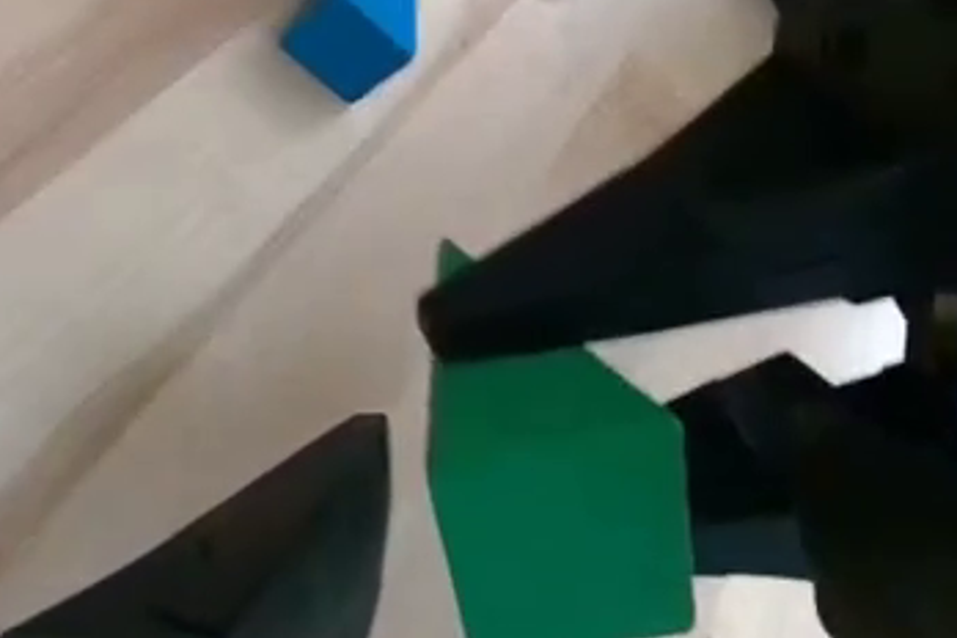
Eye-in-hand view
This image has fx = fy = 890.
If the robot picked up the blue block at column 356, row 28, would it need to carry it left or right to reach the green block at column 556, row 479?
right
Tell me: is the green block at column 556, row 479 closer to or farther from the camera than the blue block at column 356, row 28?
closer
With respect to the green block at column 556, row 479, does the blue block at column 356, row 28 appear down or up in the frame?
up
